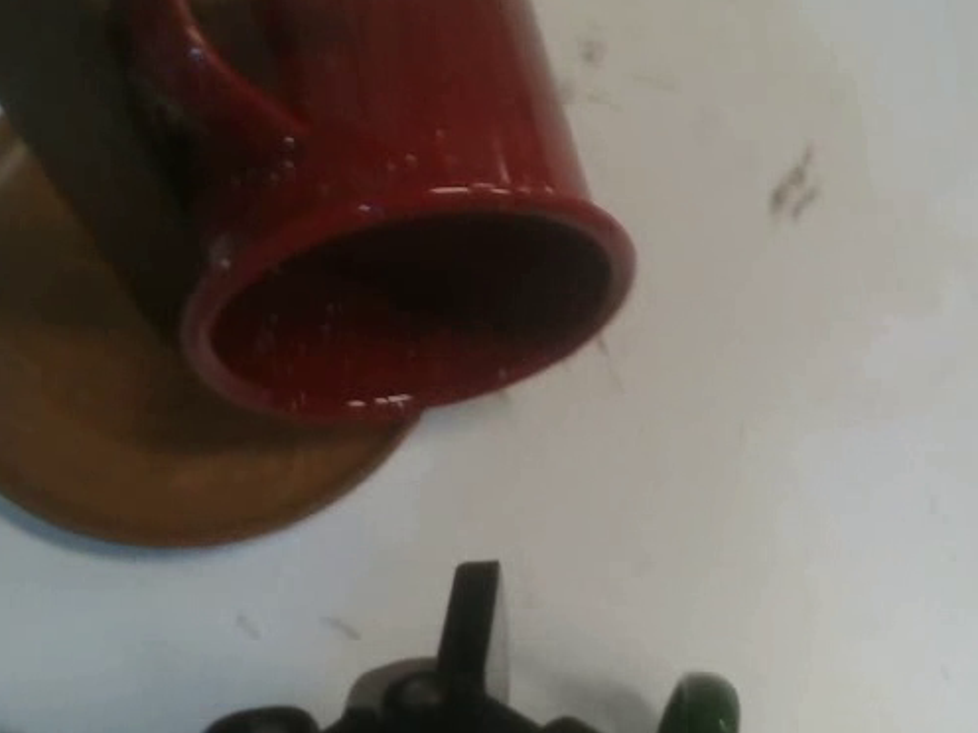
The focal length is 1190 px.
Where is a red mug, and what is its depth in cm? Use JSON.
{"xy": [413, 251], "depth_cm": 32.1}
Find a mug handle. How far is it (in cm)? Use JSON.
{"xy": [176, 62], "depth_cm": 21.0}
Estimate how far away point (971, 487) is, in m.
0.35
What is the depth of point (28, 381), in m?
0.33
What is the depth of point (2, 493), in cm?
32.1
